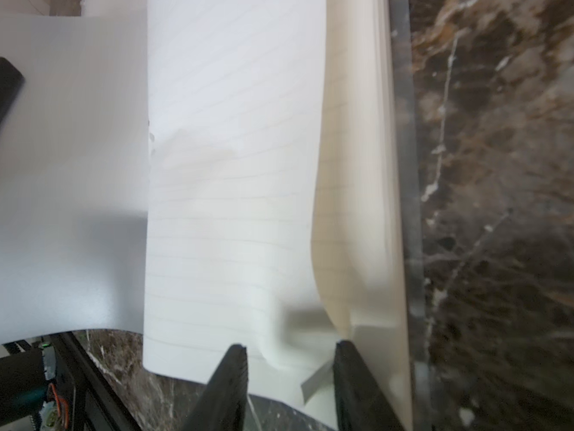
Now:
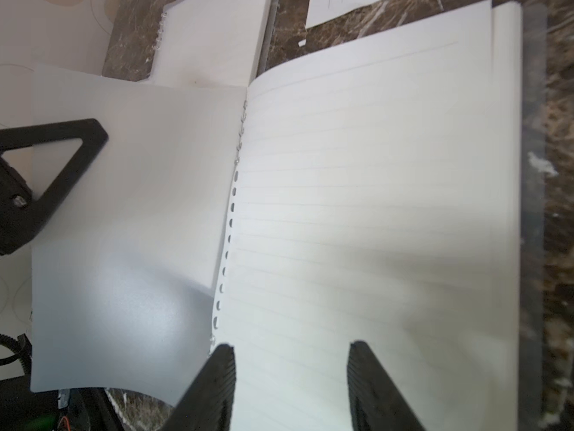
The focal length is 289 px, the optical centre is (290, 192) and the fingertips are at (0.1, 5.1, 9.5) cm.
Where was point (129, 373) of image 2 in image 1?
[84, 315]
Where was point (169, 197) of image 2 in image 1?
[94, 134]
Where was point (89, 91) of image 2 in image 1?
out of view
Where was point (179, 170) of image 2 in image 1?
[100, 106]
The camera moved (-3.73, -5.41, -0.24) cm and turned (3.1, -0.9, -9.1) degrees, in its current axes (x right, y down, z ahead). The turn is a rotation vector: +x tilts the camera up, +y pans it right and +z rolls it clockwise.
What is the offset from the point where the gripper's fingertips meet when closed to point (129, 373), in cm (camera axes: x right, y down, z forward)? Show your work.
In image 1: (84, 315)
Lens distortion: small
Corrected for the turn = (84, 315) rotated by (-3.1, 0.9, 9.1) degrees = (68, 298)
Disparity in y = 298 - 373 = -75 px
Pixels from centre = 298 - 192 = 106 px
Depth = (focal length × move down - pixels from centre × move ahead) / disparity = (289 × (-5.41) - 106 × (-0.24)) / (-75) = (-1563.49 - (-25.44)) / (-75) = -1538.05 / (-75) = 20.5 cm
Right of the camera ≈ -11.5 cm
Down from the camera ≈ 12.0 cm
Offset = (right, down, depth) - fingertips = (-11.5, 12.0, 20.5) - (0.1, 5.1, 9.5) = (-11.6, 6.9, 11.0) cm
Between the fingers? no
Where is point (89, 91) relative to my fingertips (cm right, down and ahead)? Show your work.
In image 1: out of view, so can't triangulate
Estimated depth ≈ 20.0 cm
Right of the camera ≈ -14.0 cm
Down from the camera ≈ -6.6 cm
Offset = (right, down, depth) - fingertips = (-14.0, -6.6, 20.0) - (0.1, 5.1, 9.5) = (-14.1, -11.7, 10.5) cm
Between the fingers? no
